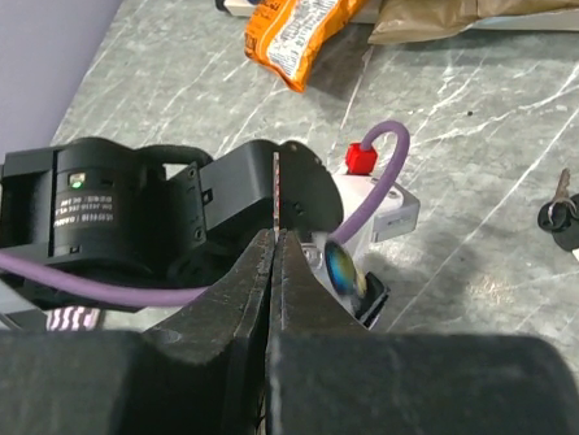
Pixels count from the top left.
Q: What's the camera depth reading for the spot at 29,349? I need it in inches.
A: 1.4 in
Q: Hey, which is nearer the camera, the spot at 419,434 or the spot at 408,309?
A: the spot at 419,434
Q: Find the distance between the spot at 260,22 and the camera. I need it in inches.
A: 22.3 in
Q: Depth of the spot at 90,266 from the viewer? I need it in inches.
A: 9.2 in
